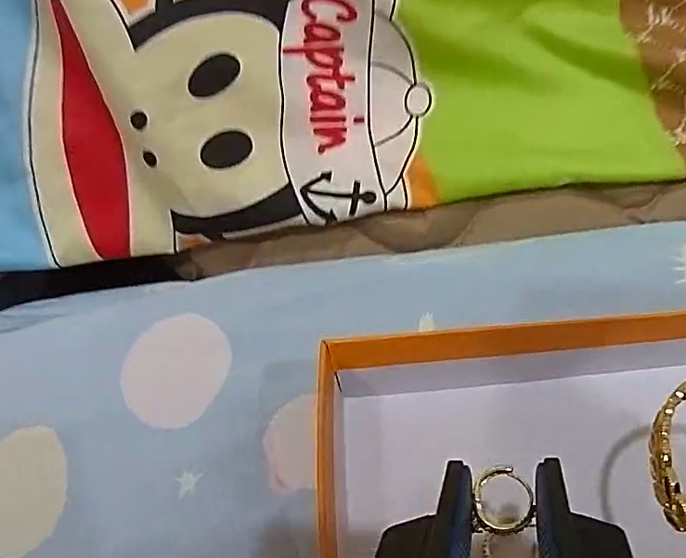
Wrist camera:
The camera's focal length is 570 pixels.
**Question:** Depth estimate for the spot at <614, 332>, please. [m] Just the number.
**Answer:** 0.169

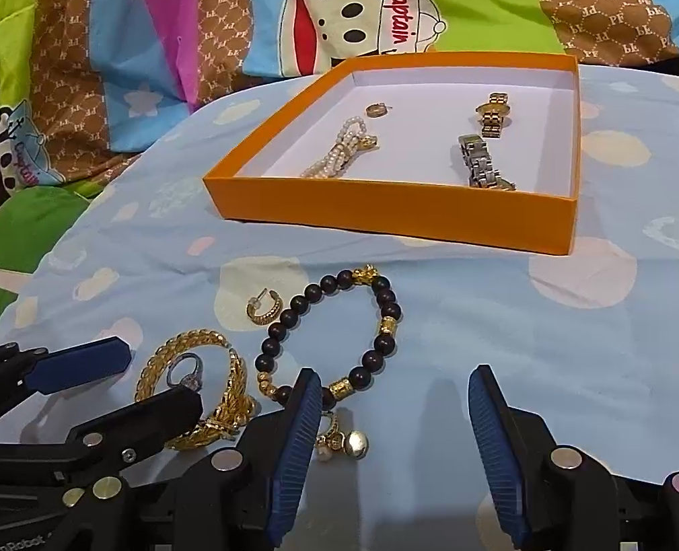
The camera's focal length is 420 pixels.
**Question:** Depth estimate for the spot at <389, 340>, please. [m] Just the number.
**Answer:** 0.154

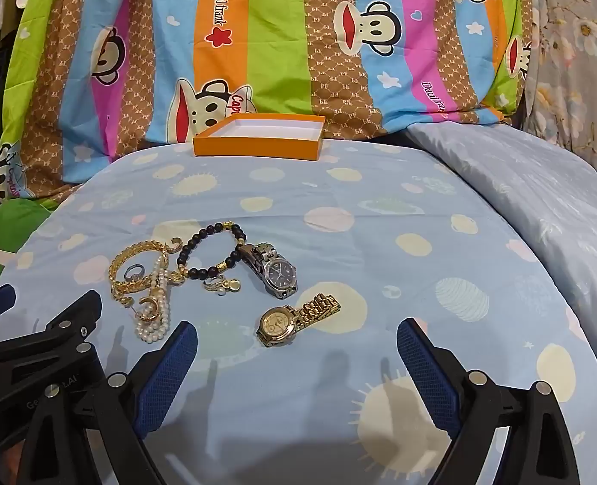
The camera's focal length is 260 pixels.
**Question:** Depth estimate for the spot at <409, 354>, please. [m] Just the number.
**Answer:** 0.097

